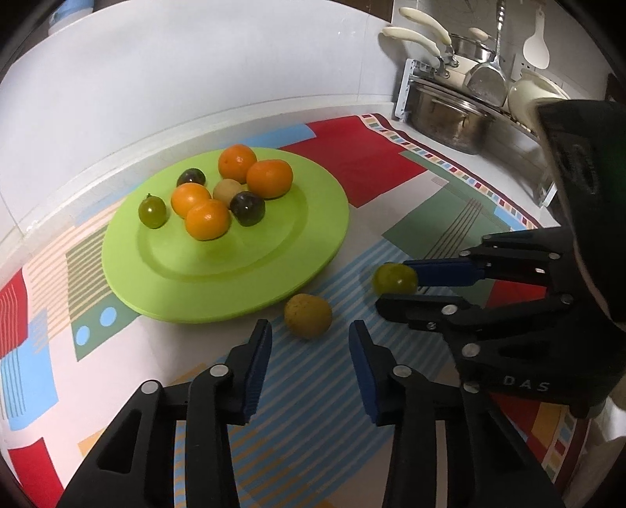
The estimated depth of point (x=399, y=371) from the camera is 7.3cm.
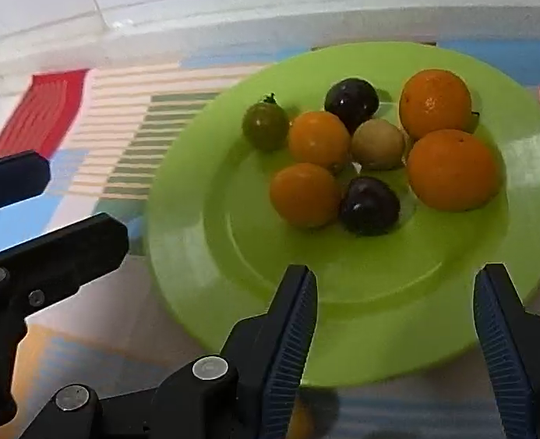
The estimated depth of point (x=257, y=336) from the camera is 9.8cm.
